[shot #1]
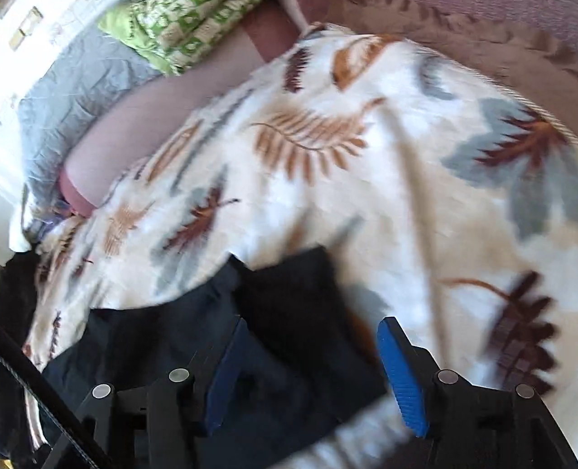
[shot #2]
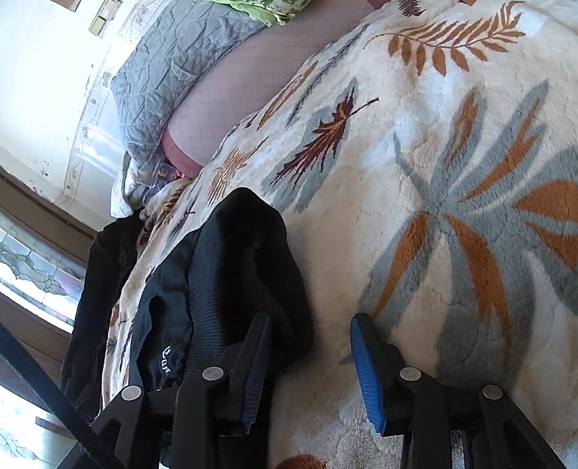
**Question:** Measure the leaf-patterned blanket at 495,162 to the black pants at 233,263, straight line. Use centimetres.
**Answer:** 13.5

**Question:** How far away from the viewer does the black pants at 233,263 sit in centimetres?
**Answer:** 14.4

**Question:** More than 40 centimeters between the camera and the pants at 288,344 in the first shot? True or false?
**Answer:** false

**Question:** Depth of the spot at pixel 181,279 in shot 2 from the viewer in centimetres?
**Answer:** 16.8

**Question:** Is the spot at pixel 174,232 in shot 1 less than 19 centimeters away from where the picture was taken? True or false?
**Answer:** false

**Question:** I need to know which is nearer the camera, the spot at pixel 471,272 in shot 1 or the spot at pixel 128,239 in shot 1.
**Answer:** spot at pixel 471,272 in shot 1

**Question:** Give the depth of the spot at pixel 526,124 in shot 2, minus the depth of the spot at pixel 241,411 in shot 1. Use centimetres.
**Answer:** -7.3

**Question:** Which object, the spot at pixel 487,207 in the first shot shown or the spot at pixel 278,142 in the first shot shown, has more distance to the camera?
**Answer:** spot at pixel 278,142 in the first shot shown

